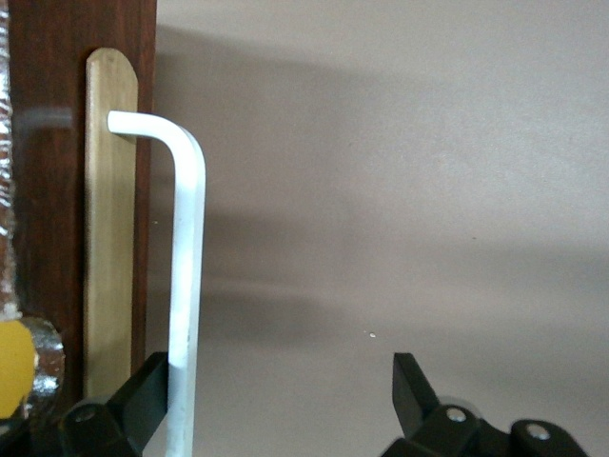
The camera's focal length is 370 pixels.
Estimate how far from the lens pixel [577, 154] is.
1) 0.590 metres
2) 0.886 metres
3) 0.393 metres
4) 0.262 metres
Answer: 4
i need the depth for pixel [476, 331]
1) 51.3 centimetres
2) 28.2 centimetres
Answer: 2
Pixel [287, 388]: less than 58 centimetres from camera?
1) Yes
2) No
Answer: 1
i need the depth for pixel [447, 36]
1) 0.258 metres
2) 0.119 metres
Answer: 1
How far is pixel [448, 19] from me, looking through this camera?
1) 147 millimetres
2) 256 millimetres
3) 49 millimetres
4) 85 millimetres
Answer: 2
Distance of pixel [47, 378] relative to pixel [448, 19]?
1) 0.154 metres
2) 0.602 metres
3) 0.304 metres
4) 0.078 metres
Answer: 3
